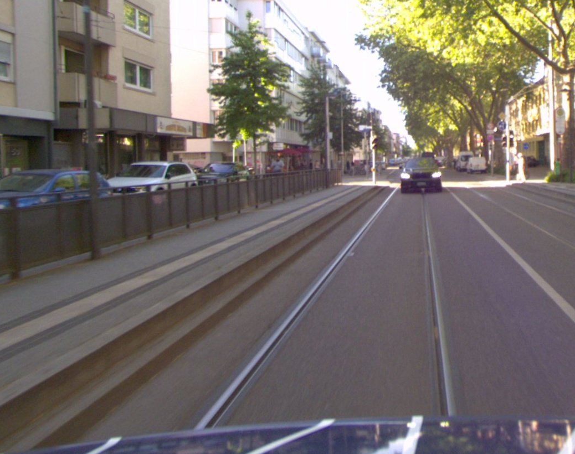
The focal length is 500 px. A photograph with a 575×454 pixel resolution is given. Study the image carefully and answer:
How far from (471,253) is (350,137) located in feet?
167

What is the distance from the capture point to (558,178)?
76.4ft

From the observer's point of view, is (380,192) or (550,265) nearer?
(550,265)

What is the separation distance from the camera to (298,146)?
200 feet

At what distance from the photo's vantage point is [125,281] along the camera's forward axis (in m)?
6.90

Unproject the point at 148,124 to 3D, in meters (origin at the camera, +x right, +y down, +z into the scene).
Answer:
(-5.62, -4.49, 23.62)

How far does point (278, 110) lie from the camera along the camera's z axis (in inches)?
1174

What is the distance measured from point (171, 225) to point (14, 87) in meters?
12.2

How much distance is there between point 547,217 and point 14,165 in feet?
61.5

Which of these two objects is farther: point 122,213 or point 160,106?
point 160,106

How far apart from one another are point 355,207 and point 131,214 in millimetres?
8608

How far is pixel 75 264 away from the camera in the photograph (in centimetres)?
775

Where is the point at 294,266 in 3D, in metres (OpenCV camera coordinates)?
(0.19, 0.59, 8.08)

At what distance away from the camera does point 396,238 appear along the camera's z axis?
10610 millimetres

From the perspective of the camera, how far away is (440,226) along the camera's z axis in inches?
475

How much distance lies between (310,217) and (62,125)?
13272 mm

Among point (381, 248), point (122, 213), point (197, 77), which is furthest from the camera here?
point (197, 77)

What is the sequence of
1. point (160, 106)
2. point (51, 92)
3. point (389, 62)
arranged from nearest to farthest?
point (51, 92), point (160, 106), point (389, 62)

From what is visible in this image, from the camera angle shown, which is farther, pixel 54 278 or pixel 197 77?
pixel 197 77

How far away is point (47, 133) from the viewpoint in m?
21.0

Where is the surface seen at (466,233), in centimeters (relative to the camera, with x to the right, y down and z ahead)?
(396, 19, 1062)

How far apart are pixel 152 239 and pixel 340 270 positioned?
3.42 metres

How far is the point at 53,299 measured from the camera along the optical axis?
6.25 metres
